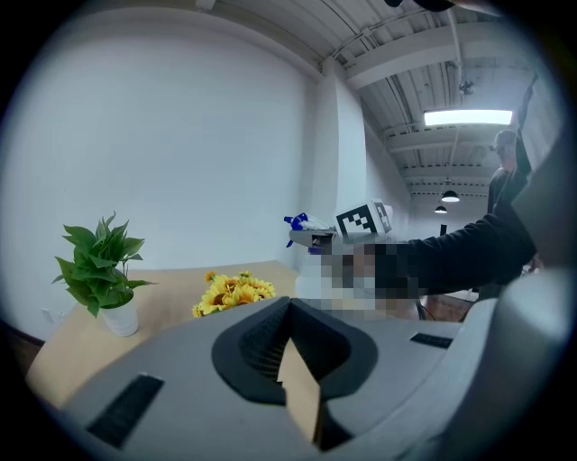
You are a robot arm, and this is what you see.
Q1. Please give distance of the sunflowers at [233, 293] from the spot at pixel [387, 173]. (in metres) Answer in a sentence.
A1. From the sunflowers at [233, 293] to the spot at pixel [387, 173] it is 3.9 m.

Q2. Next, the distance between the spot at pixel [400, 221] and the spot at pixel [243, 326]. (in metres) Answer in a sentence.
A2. The distance from the spot at pixel [400, 221] to the spot at pixel [243, 326] is 5.2 m.

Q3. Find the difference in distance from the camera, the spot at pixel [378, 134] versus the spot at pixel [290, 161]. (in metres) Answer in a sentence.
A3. Subtracting the depth of the spot at pixel [290, 161] from that of the spot at pixel [378, 134] gives 1.4 m.

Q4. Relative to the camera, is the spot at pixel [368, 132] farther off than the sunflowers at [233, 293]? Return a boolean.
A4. true

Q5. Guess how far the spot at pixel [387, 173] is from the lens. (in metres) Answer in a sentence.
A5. The camera sees the spot at pixel [387, 173] at a depth of 2.8 m.

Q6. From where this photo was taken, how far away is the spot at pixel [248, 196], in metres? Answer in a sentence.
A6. The image puts the spot at pixel [248, 196] at a depth of 0.9 m.

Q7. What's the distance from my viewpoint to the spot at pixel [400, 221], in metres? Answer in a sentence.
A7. The spot at pixel [400, 221] has a depth from the camera of 3.7 m.

